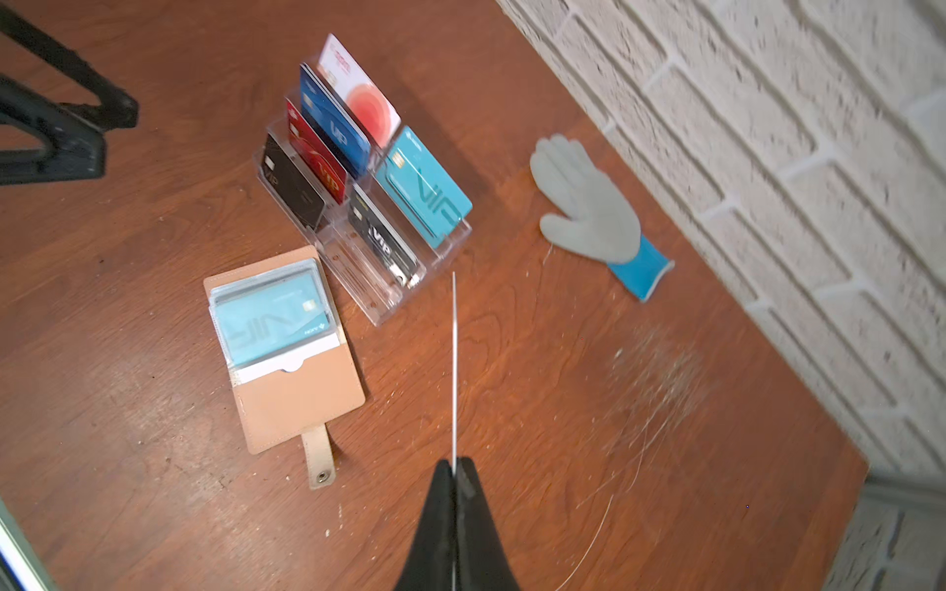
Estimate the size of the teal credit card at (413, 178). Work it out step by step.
True size ≈ 8.7 cm
Opposite edges: (390, 150), (454, 228)
Size in pixels = √((454 - 390)² + (228 - 150)²) = 101 px
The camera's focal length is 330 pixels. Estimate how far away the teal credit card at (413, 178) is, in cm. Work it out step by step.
Distance = focal length × true size / size in pixels = 330 × 8.7 / 101 = 28.4 cm
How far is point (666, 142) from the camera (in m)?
0.437
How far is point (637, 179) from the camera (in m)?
0.480
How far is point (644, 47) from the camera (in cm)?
39.9
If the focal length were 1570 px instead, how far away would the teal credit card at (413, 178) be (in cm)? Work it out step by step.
Distance = focal length × true size / size in pixels = 1570 × 8.7 / 101 = 135.2 cm
